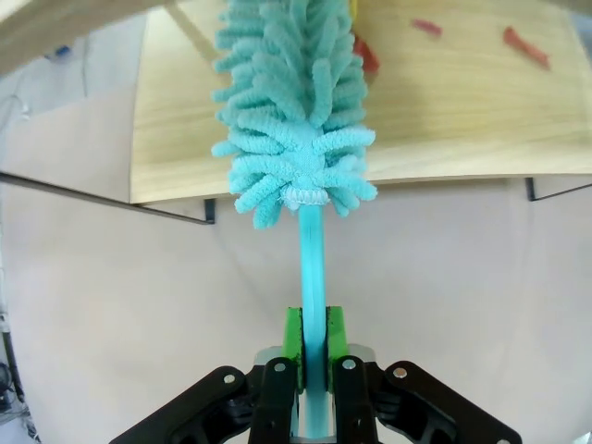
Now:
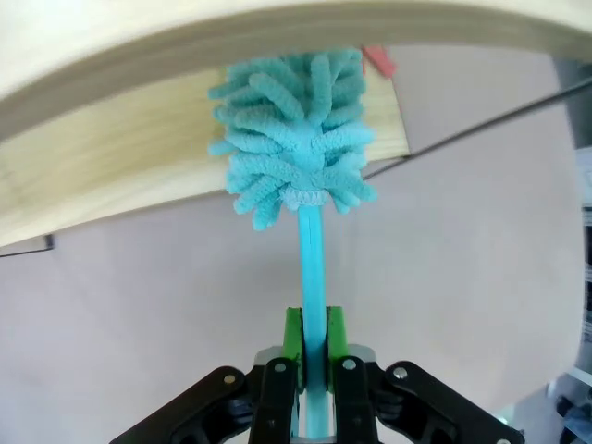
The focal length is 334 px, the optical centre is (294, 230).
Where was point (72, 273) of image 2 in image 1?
[233, 254]
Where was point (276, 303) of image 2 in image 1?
[456, 308]
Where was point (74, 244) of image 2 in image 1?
[243, 222]
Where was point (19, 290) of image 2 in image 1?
[149, 266]
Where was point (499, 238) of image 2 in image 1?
out of view
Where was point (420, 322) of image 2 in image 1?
[562, 337]
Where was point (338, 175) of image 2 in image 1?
moved
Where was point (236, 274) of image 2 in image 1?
[426, 274]
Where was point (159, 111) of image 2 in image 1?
[458, 89]
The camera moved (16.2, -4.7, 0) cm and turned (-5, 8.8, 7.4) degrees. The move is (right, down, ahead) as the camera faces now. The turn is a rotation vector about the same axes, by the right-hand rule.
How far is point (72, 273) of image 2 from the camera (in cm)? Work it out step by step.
Match in image 1: (233, 254)
Lens distortion: too large to triangulate
Estimated depth ≈ 36.1 cm
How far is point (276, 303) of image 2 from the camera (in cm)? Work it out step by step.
Match in image 1: (456, 308)
Lens distortion: too large to triangulate
Estimated depth ≈ 38.1 cm
